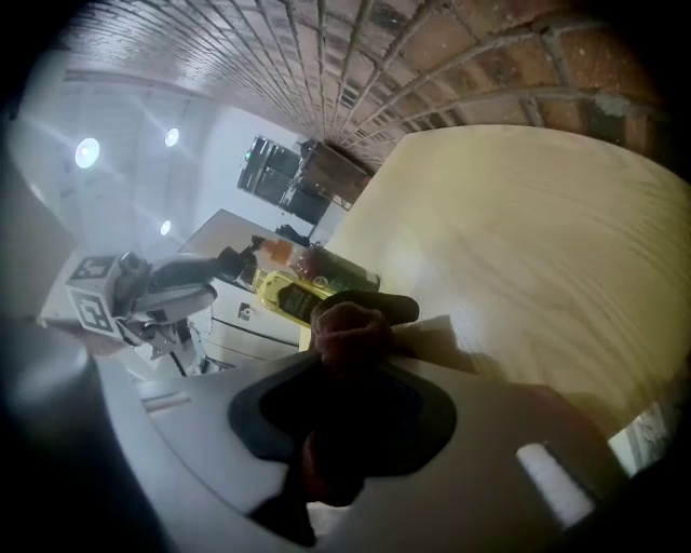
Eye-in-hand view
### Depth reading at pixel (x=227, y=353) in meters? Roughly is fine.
about 2.4 meters

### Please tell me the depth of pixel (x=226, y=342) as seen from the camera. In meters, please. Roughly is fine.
about 2.2 meters

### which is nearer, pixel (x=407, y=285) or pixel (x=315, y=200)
pixel (x=407, y=285)

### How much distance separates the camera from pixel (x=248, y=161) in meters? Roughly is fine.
about 3.7 meters

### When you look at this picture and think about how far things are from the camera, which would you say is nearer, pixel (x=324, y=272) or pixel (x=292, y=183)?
pixel (x=324, y=272)

